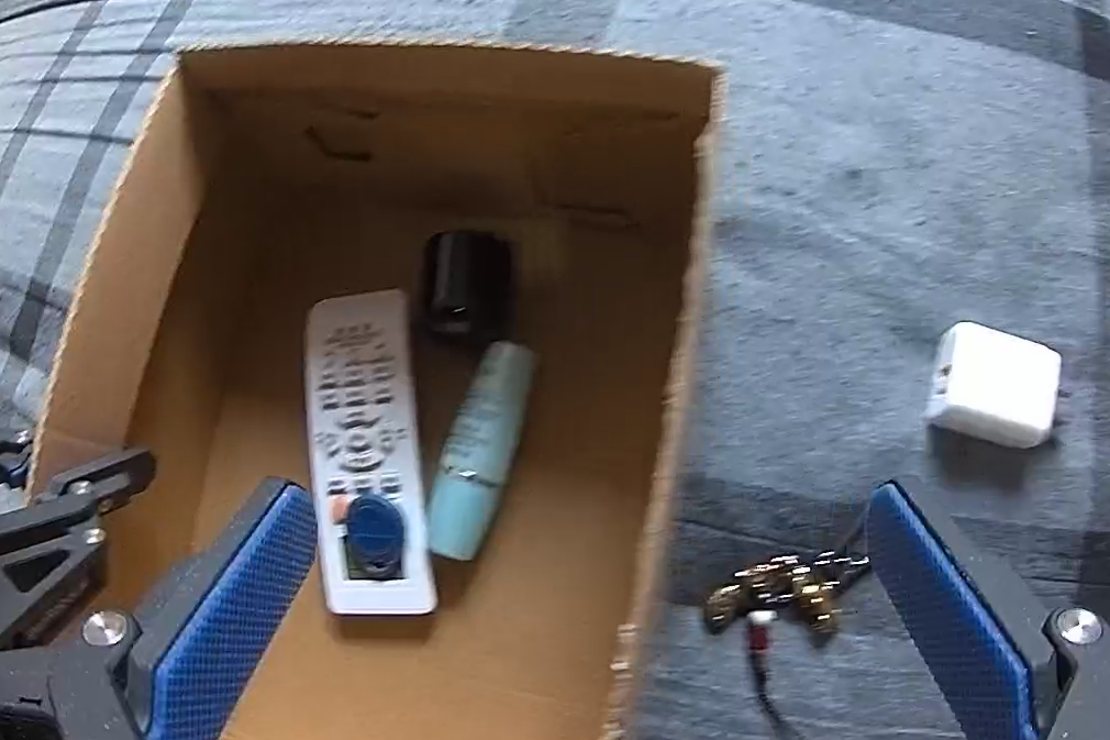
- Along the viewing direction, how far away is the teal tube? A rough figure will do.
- ~252 millimetres
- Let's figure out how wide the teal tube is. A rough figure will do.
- ~26 millimetres
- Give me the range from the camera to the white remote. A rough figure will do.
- ~254 millimetres
